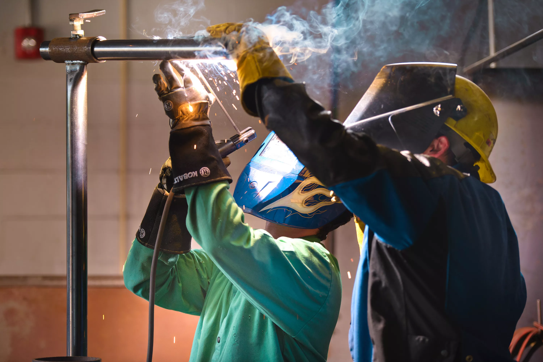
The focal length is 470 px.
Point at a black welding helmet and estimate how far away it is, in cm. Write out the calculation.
Position in the image: (407, 105)
Edges: (353, 130), (454, 83)
Apparent span = √((454 − 353)² + (130 − 83)²) = 111 px
Real span ≈ 29.7 cm
Depth = focal length × real span ÷ apparent span = 470 × 29.7 ÷ 111 = 125.8 cm
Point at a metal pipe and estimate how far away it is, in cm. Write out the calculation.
Position in the image: (76, 208)
Edges: (76, 61), (76, 354)
Apparent span = 354 − 61 = 293 px
Real span ≈ 85.5 cm
Depth = focal length × real span ÷ apparent span = 470 × 85.5 ÷ 293 = 137.2 cm
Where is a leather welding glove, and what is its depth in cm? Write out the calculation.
Position in the image: (188, 128)
Edges: (173, 60), (201, 184)
Apparent span = √((201 − 173)² + (184 − 60)²) = 127 px
Real span ≈ 36.4 cm
Depth = focal length × real span ÷ apparent span = 470 × 36.4 ÷ 127 = 134.7 cm
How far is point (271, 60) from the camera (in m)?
1.096
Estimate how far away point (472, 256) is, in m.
1.071
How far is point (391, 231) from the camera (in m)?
1.022
